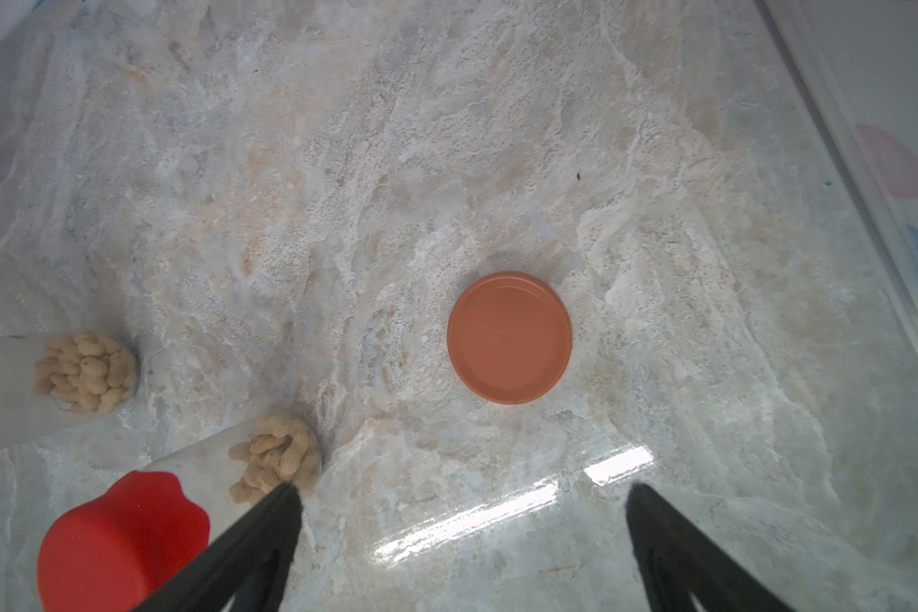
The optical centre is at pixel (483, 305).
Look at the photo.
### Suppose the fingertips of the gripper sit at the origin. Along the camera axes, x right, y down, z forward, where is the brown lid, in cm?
(2.5, -4.1, 12.8)

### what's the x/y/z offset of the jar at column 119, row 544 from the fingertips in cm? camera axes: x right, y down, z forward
(-15.0, 4.5, 5.2)

